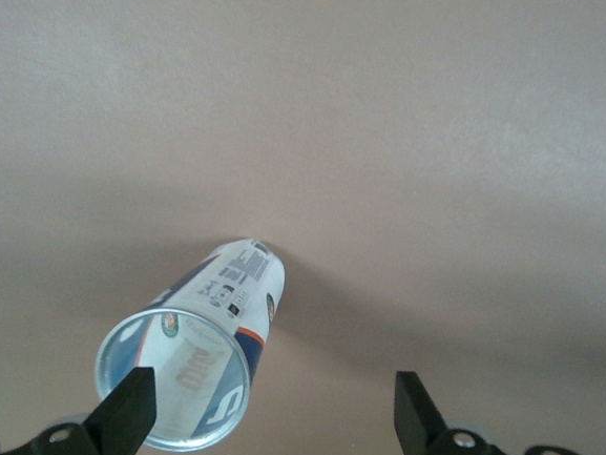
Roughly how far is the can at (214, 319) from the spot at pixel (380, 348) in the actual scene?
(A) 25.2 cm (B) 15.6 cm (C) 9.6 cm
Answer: (A) 25.2 cm
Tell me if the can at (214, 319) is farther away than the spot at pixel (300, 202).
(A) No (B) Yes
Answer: (A) No
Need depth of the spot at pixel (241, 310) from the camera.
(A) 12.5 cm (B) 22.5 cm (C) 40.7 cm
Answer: (B) 22.5 cm
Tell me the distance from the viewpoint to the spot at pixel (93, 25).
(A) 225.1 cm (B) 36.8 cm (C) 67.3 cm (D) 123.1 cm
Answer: (B) 36.8 cm
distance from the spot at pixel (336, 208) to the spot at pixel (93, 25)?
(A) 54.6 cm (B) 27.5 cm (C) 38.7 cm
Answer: (B) 27.5 cm
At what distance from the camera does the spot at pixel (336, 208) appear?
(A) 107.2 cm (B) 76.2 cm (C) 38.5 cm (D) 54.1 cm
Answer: (C) 38.5 cm
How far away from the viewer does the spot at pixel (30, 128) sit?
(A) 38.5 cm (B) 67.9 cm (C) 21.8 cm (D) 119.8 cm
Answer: (A) 38.5 cm
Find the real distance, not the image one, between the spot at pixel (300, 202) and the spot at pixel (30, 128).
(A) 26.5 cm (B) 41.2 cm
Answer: (A) 26.5 cm
